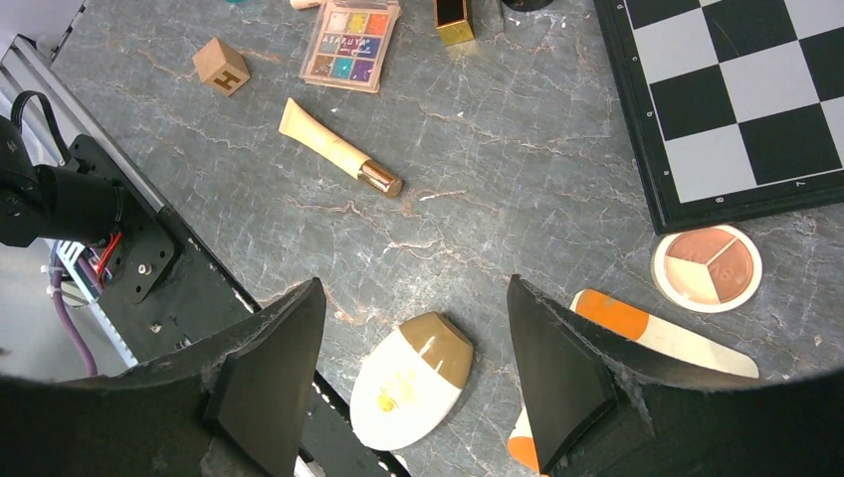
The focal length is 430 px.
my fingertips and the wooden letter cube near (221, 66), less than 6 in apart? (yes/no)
No.

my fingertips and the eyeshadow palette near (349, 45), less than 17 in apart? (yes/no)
Yes.

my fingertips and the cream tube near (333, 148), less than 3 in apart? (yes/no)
No.

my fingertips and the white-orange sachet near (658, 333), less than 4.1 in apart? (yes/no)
No.

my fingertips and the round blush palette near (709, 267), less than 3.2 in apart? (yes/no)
No.

